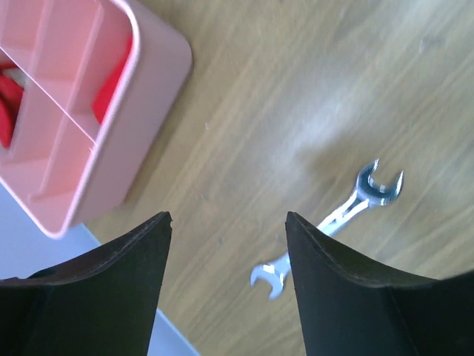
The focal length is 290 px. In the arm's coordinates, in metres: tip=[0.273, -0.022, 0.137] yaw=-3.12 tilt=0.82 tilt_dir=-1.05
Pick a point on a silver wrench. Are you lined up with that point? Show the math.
Silver wrench: pixel (367, 196)
Where the gripper would land if it went straight down: (294, 180)
Error right in the picture ~ 0.060 m
Error up in the picture ~ -0.008 m
Picture right, in the arm's axes = (cos(yaw), sin(yaw)) = (cos(-3.12), sin(-3.12)) = (-1.000, -0.022)
Picture up, in the arm's axes = (-sin(yaw), cos(yaw)) = (0.022, -1.000)
Move = error right * picture right + error up * picture up = 0.060 * (-1.000, -0.022) + (-0.008) * (0.022, -1.000) = (-0.060, 0.007) m
Goal = tip + move = (0.273, -0.022) + (-0.060, 0.007) = (0.213, -0.015) m
Distance to move = sqrt((-0.060)**2 + 0.007**2) = 0.060 m
Lined up (within 0.02 m)? 0.060 >= 0.02, so no
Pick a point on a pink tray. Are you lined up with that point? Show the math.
Pink tray: pixel (69, 167)
Where the gripper would land if it went straight down: (294, 180)
Error right in the picture ~ -0.239 m
Error up in the picture ~ 0.005 m
Picture right, in the arm's axes = (cos(yaw), sin(yaw)) = (cos(-3.12), sin(-3.12)) = (-1.000, -0.022)
Picture up, in the arm's axes = (-sin(yaw), cos(yaw)) = (0.022, -1.000)
Move = error right * picture right + error up * picture up = -0.239 * (-1.000, -0.022) + 0.005 * (0.022, -1.000) = (0.239, 0.000) m
Goal = tip + move = (0.273, -0.022) + (0.239, 0.000) = (0.512, -0.022) m
Distance to move = sqrt(0.239**2 + 0.000**2) = 0.239 m
Lined up (within 0.02 m)? 0.239 >= 0.02, so no
